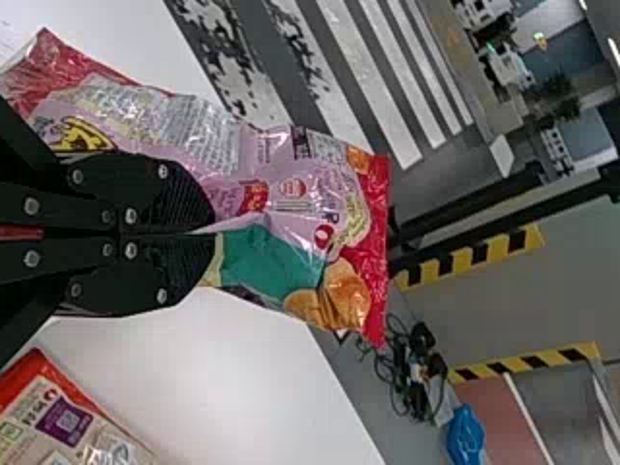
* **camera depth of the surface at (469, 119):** 18ft
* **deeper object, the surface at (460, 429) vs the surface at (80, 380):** the surface at (460, 429)
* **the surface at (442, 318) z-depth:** 7ft
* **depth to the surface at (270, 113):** 7ft
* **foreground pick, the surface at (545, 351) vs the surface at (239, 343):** the surface at (239, 343)
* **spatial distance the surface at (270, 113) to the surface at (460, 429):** 6ft
